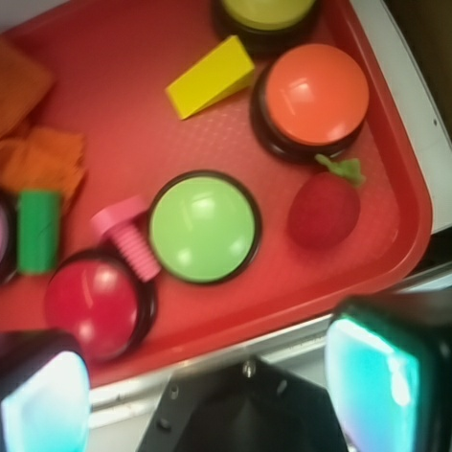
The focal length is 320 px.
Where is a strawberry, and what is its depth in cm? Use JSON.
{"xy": [324, 211], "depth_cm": 20.3}
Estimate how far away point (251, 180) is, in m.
0.25
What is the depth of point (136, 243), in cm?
22.8
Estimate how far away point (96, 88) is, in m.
0.25
